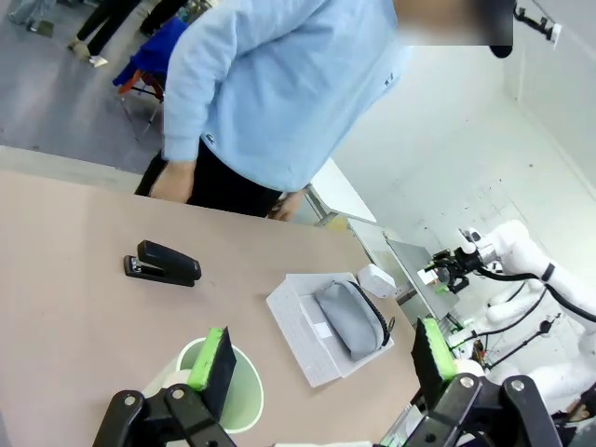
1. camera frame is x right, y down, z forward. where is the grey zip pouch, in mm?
(109, 201, 740)
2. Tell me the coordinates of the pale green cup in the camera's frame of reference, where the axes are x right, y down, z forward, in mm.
(-51, 157, 288)
